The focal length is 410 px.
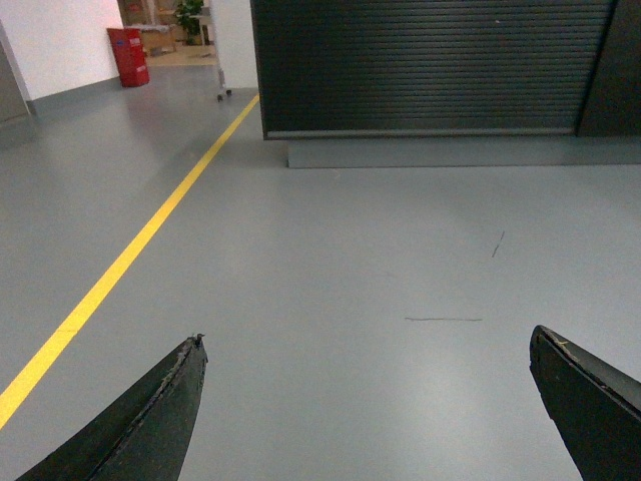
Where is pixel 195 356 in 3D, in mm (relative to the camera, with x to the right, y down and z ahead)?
(-31, 25, 95)

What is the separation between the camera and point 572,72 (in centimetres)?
154.1

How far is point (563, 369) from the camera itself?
8.5 cm

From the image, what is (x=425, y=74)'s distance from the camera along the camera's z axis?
5.102ft

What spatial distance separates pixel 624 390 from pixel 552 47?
181.3 centimetres

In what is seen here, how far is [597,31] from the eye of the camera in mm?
1469

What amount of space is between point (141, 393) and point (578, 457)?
0.090m

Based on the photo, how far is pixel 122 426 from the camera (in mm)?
70

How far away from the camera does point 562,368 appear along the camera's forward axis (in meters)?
0.085

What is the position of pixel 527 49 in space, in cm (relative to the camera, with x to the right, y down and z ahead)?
(74.8, -75.8, 150.8)

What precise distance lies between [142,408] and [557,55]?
6.123 feet

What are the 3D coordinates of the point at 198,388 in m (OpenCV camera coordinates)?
(-0.031, 0.033, 0.096)

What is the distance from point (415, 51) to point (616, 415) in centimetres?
166.6

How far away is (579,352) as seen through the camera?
86mm

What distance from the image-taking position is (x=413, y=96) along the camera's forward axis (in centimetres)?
159.6

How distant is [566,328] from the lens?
0.827m
